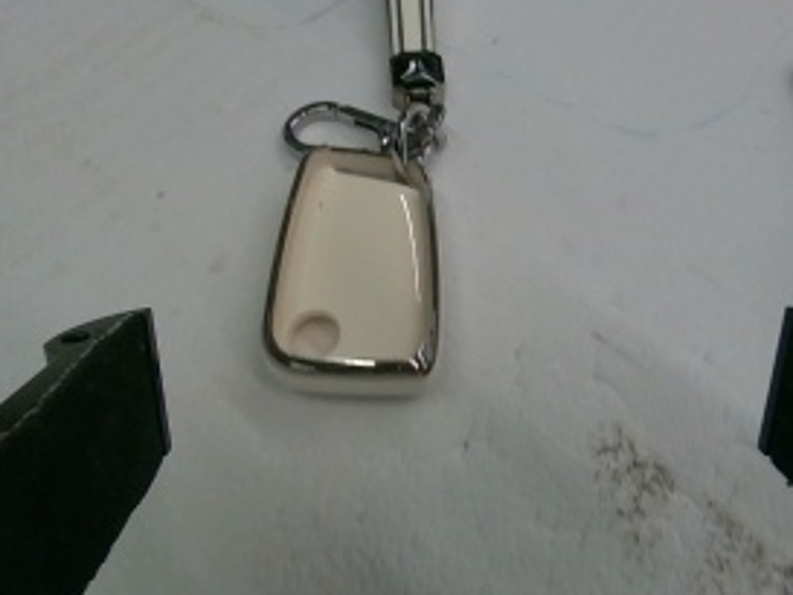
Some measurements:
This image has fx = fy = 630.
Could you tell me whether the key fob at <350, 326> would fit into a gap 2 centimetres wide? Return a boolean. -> false
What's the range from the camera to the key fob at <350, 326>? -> 5.7 inches
